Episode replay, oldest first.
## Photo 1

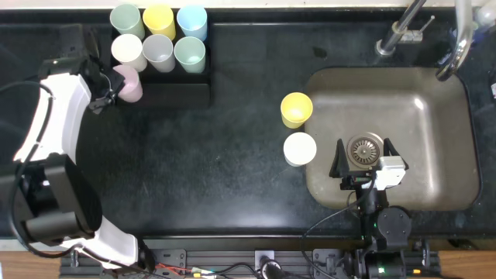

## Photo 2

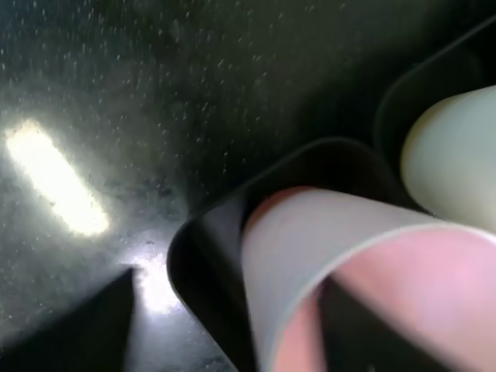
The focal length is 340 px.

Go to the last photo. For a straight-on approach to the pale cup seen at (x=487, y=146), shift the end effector 8.5 cm to the right and 4.0 cm up.
